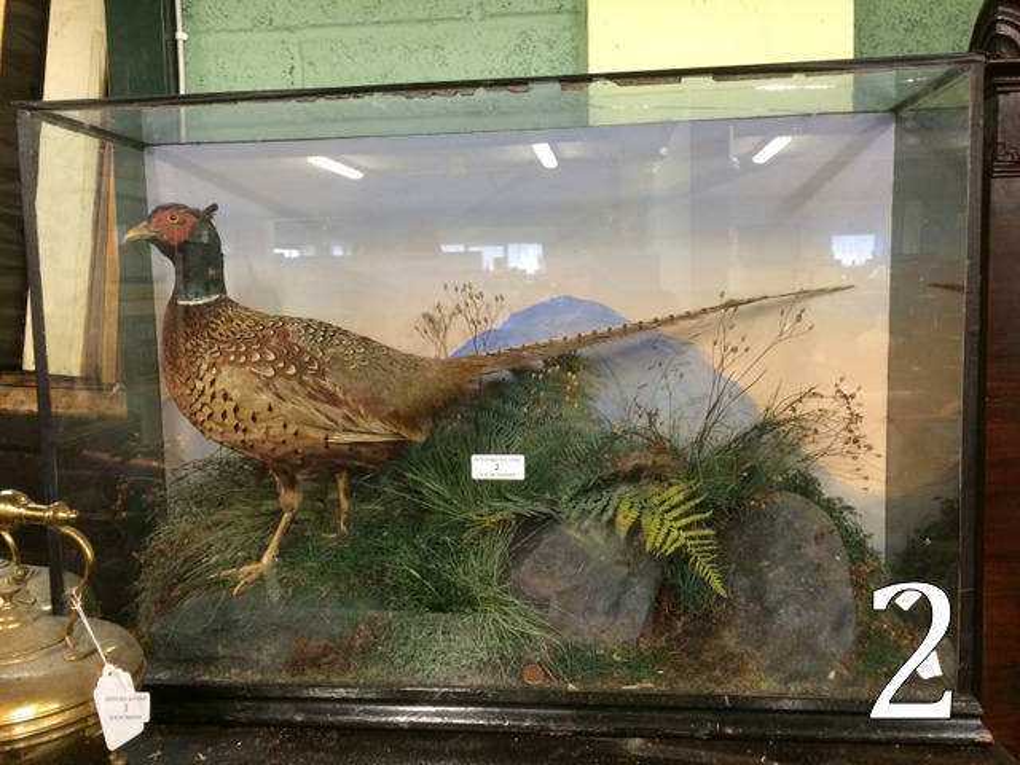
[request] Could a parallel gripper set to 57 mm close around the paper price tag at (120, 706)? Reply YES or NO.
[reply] YES
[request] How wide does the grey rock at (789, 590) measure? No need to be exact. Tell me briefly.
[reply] Around 108 mm across.
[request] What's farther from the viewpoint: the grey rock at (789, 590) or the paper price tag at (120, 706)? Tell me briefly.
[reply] The grey rock sits farther back.
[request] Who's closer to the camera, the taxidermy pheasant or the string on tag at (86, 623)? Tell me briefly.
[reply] The string on tag is closer to the camera.
